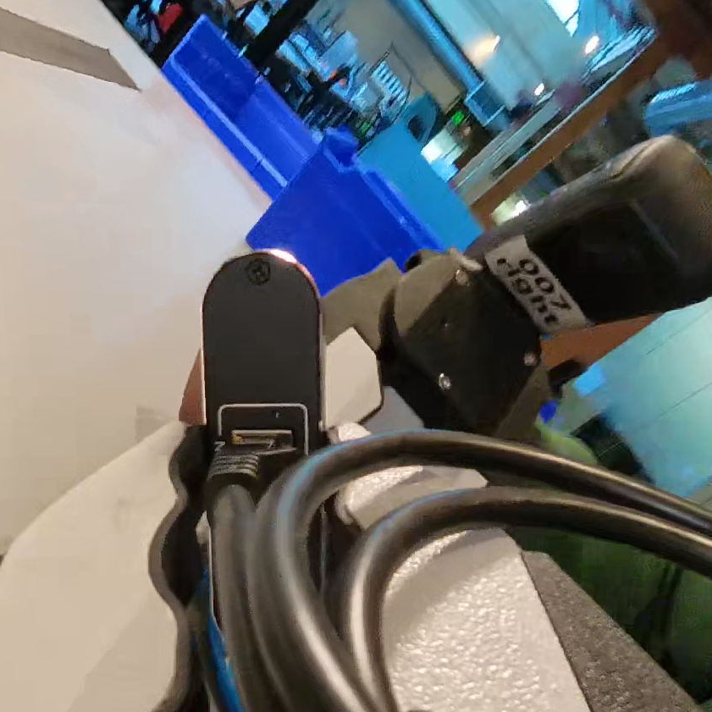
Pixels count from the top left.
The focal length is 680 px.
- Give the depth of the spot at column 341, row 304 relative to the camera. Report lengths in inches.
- about 9.5 inches
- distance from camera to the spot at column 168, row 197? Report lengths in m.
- about 0.495 metres
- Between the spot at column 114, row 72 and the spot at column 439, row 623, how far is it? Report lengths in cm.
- about 62.3 centimetres
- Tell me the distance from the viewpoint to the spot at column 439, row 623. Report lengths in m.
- about 0.079 metres
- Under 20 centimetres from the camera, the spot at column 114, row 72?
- no
